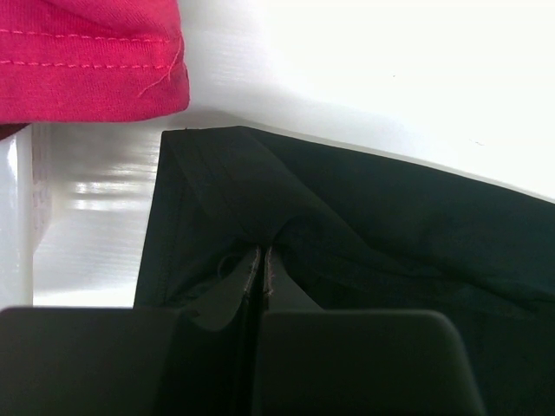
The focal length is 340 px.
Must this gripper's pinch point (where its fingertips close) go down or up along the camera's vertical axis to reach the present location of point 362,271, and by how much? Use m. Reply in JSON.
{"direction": "down", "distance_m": 0.024}

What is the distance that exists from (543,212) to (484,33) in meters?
0.133

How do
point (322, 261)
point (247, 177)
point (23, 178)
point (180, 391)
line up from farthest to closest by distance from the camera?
point (322, 261)
point (247, 177)
point (23, 178)
point (180, 391)

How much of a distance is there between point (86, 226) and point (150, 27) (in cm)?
15.4

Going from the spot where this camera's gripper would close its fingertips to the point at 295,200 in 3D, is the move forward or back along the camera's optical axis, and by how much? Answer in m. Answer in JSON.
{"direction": "forward", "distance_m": 0.052}

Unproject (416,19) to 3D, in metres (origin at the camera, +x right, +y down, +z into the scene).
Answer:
(0.087, -0.120, 0.211)

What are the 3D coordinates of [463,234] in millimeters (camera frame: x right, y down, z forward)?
(130, 16, 236)

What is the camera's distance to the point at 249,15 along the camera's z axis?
0.196 metres

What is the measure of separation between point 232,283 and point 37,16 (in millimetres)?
80

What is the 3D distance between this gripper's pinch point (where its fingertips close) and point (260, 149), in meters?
0.075

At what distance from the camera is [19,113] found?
8.0cm

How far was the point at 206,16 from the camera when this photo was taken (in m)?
0.192

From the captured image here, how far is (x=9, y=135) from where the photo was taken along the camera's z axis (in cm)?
9.0

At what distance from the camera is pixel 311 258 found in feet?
0.713

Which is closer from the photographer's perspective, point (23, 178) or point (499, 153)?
point (23, 178)

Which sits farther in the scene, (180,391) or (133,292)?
(133,292)

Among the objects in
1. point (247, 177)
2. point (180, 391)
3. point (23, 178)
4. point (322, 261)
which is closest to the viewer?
point (180, 391)

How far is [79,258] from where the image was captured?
0.203 meters

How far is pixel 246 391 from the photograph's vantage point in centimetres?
7.1

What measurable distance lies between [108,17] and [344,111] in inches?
6.25

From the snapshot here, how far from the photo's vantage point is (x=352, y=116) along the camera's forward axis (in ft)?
0.705

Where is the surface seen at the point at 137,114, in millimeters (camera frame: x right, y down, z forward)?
(-37, -25, 89)

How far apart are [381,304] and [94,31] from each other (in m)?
0.219

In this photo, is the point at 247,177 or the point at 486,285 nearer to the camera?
the point at 247,177

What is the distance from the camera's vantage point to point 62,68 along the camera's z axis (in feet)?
0.260

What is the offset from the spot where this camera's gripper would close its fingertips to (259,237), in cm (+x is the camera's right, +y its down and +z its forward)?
(-0.4, -0.2, 4.7)
